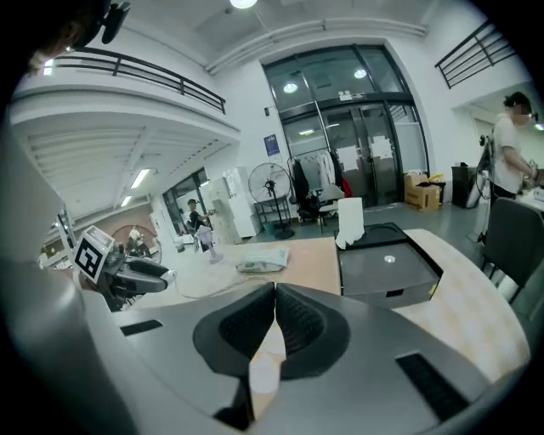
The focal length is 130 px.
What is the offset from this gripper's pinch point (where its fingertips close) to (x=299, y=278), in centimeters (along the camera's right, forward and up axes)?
(7.9, 25.5, -11.8)

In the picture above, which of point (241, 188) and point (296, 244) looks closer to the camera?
point (296, 244)

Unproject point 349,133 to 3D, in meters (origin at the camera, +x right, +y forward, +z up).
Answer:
(1.742, 2.431, 2.042)

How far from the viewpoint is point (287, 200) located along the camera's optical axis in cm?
310.5

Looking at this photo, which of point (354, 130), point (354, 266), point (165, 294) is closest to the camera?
point (354, 266)

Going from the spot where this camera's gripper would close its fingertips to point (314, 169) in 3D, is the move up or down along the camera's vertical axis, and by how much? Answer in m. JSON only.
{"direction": "up", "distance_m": 1.270}

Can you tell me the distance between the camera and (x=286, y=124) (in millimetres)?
2774

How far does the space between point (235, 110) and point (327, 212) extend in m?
3.478

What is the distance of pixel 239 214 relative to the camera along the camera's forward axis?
3046 millimetres

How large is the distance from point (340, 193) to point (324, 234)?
2.690 feet

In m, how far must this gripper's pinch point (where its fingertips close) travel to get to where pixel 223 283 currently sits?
0.401

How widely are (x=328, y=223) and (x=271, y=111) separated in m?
2.888

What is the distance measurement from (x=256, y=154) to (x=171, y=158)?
2448mm

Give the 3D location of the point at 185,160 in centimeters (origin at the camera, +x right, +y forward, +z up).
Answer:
(-281.7, 334.8, 191.0)

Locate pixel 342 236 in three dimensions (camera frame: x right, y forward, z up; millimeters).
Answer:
(188, 338, -45)

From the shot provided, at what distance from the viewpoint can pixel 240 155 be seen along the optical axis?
3.020 metres

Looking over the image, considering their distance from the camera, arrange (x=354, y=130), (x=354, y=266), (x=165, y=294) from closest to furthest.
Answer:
(x=354, y=266) < (x=165, y=294) < (x=354, y=130)

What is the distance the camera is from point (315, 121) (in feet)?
8.413

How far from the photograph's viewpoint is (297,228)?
2.823 meters

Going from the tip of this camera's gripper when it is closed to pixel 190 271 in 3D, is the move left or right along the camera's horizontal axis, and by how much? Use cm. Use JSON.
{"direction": "left", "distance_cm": 41.8}

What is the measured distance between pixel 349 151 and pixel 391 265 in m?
3.288

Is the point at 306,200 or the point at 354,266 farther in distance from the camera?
the point at 306,200

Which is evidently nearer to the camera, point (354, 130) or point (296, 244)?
point (296, 244)

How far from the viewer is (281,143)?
8.785 feet

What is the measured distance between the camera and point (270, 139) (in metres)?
2.706

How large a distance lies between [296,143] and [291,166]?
0.737 meters

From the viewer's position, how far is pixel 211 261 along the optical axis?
0.592 m
